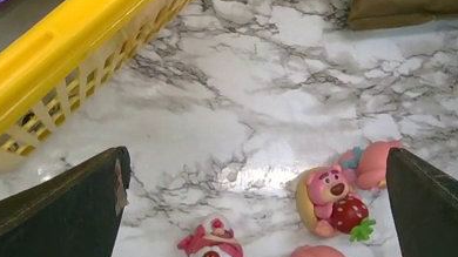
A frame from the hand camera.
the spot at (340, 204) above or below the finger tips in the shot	Below
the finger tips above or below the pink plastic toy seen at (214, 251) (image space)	Above
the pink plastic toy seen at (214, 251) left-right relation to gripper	Left
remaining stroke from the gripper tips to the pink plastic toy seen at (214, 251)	4.3 centimeters
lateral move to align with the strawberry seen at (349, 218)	Right by 6.6 centimeters
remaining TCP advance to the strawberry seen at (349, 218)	8.3 centimeters
